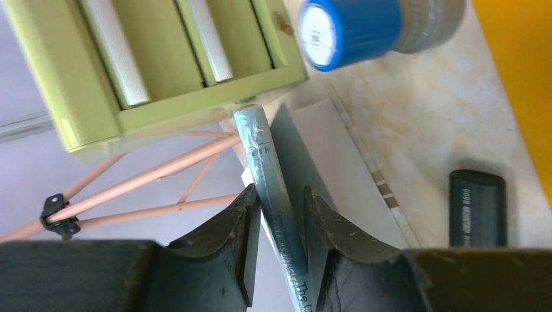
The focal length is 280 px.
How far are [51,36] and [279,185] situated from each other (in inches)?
6.59

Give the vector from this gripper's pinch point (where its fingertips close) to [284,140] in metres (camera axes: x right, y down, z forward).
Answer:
(0.002, -0.029, 0.032)

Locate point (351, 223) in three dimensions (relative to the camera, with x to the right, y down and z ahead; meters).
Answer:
(0.023, 0.022, 0.091)

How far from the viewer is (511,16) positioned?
0.102m

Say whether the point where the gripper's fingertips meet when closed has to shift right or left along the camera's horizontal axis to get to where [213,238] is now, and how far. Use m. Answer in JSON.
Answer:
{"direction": "left", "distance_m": 0.018}

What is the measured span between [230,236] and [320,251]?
0.026m

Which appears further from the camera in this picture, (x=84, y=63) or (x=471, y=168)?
(x=84, y=63)

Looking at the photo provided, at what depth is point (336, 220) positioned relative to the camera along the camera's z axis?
9.5cm

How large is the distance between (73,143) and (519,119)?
230 mm

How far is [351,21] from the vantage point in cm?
9.6

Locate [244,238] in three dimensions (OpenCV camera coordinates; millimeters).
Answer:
(-11, 26, 87)

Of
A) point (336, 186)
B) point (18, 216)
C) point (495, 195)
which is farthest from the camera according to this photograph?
point (18, 216)

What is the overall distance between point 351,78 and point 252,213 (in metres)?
0.127

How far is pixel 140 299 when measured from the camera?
0.032m

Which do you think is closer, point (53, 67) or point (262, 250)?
point (53, 67)

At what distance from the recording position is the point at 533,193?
0.116 meters

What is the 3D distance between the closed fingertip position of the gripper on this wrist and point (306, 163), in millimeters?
32

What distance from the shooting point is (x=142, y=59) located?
0.194 metres

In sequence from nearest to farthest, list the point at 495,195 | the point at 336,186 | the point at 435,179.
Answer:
1. the point at 495,195
2. the point at 435,179
3. the point at 336,186

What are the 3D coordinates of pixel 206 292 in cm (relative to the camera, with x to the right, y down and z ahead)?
(-1.4, 2.6, 5.4)

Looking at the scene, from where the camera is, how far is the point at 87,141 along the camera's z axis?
0.563ft

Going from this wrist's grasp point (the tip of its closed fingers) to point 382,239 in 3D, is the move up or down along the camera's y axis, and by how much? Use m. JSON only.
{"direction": "down", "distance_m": 0.036}

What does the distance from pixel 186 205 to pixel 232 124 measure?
0.162 meters

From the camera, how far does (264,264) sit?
0.519 m

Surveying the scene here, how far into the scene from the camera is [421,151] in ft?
0.525

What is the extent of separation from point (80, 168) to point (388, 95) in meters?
0.599

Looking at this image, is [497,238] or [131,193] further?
[131,193]
